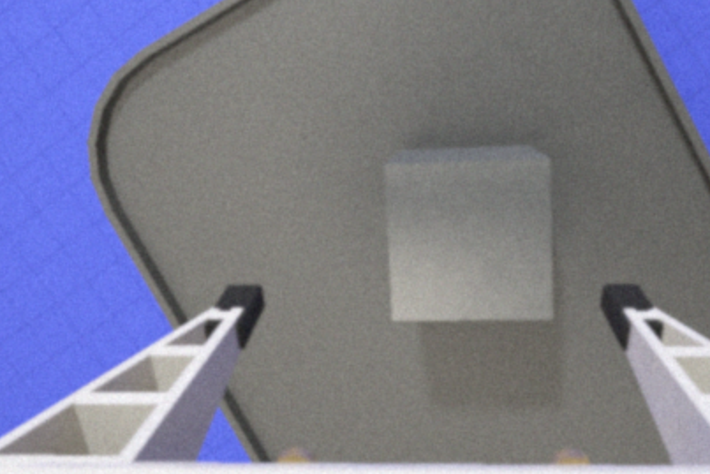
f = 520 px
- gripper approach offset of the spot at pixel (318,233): 0.102 meters
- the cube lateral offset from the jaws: 0.013 meters right
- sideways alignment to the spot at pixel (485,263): 0.019 meters right
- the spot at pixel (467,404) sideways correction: 0.018 meters right
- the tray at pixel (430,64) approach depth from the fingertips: 0.117 meters
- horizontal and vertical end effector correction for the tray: 0.000 meters left, 0.039 meters up
